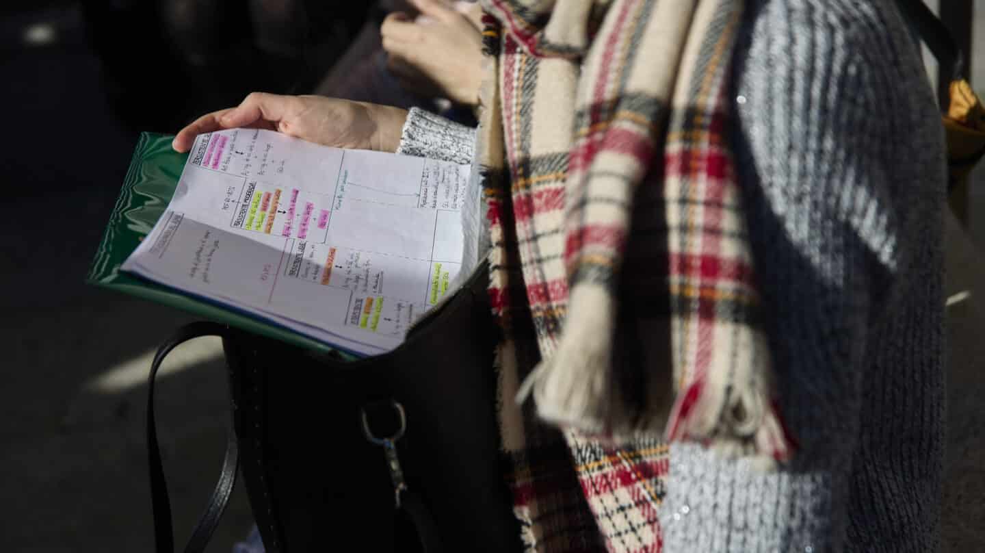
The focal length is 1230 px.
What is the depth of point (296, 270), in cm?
101.3
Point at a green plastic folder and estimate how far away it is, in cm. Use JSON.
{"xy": [141, 221], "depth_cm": 100.3}
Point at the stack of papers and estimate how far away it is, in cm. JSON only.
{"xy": [311, 235], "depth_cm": 104.7}
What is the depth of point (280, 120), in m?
1.153
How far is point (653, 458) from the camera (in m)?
1.002
